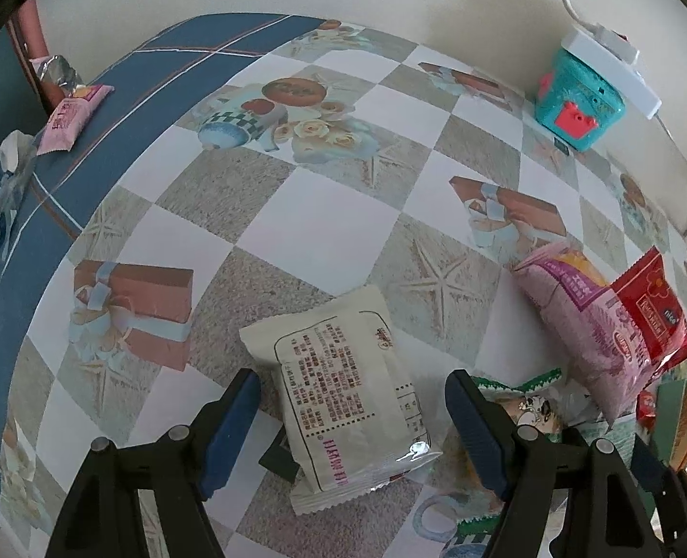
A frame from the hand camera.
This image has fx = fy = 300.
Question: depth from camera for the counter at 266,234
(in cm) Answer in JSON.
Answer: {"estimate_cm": 15}

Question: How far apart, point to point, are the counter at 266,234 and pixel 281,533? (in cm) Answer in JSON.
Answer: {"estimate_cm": 15}

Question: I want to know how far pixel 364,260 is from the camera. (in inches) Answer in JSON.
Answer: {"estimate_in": 6}

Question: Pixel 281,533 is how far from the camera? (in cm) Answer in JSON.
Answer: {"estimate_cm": 9}

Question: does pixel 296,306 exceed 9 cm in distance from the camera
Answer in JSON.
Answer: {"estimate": true}

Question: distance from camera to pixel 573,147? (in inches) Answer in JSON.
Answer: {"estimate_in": 9}

